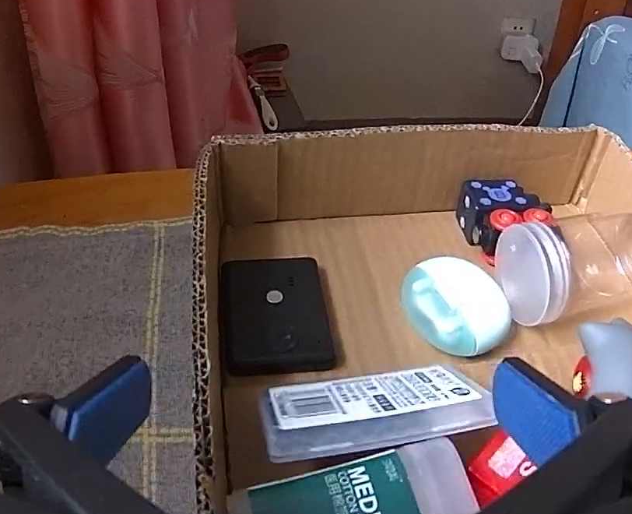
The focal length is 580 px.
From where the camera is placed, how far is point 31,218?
35.5cm

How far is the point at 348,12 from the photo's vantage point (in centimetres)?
112.9

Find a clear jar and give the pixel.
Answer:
[587,265]

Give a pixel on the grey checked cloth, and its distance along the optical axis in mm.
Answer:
(56,318), 294 mm

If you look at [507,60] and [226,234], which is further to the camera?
[507,60]

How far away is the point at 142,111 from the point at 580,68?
912 millimetres

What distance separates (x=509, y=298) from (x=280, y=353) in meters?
0.13

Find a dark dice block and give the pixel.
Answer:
(488, 202)

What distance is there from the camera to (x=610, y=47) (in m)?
0.93

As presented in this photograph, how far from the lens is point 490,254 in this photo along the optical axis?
32.6 centimetres

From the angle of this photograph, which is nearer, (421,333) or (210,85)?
(421,333)

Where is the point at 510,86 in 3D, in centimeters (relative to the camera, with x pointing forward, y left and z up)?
(130.6, -47.0, 40.8)

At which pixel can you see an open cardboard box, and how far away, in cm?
(243, 178), 31.8 cm

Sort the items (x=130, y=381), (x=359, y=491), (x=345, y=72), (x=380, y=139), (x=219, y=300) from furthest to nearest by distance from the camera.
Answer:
(x=345, y=72) → (x=380, y=139) → (x=219, y=300) → (x=359, y=491) → (x=130, y=381)

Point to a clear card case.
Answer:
[377, 408]

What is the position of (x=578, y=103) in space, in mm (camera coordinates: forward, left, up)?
(1055, -530, 303)

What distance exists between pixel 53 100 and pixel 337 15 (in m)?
0.82

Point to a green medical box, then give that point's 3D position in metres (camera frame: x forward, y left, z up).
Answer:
(336, 489), at (0.187, -0.007, -0.079)

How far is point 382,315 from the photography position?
0.30m

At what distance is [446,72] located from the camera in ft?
4.15

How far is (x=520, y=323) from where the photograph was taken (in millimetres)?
291

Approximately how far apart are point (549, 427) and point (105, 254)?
0.929ft

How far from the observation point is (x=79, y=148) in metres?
0.49
